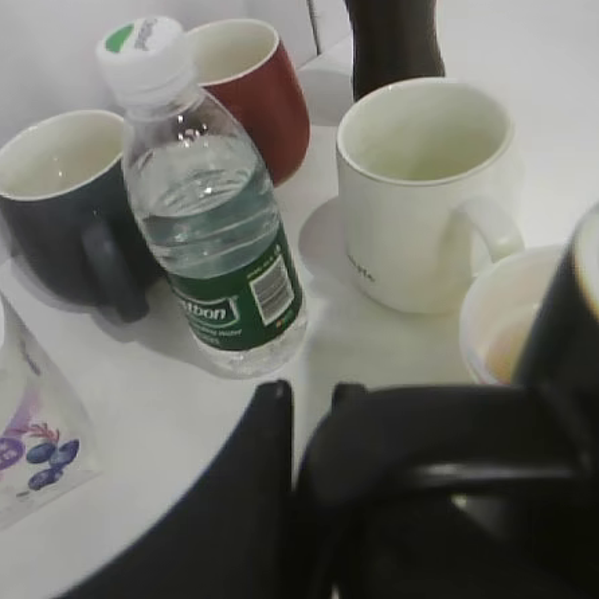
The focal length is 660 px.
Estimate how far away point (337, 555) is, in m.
0.08
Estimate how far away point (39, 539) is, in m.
0.29
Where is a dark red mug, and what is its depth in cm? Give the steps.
Location: (257, 89)
Edges: (220, 20), (295, 171)
Apparent size = √((295 - 220)² + (171 - 20)²) = 169 px
Real size ≈ 10.6 cm
Depth = focal length · real size / apparent size = 660 · 10.6 / 169 = 41.4 cm
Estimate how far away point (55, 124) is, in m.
0.38
